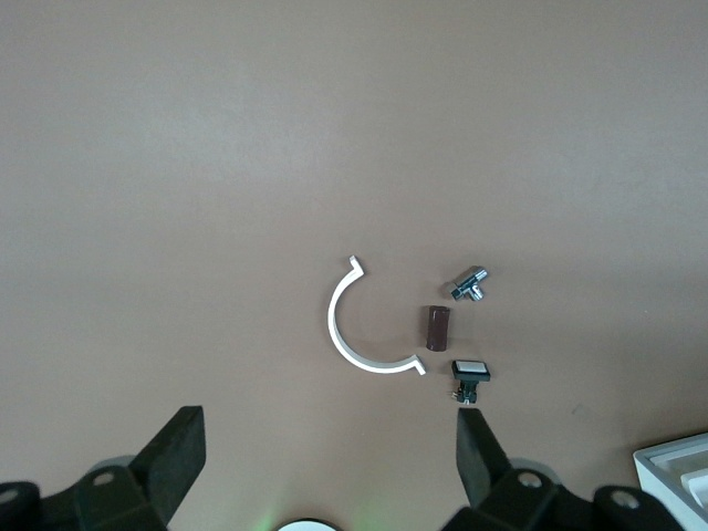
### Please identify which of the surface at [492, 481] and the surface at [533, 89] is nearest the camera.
surface at [492, 481]

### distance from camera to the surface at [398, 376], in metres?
0.655

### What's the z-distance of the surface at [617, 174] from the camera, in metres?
0.586

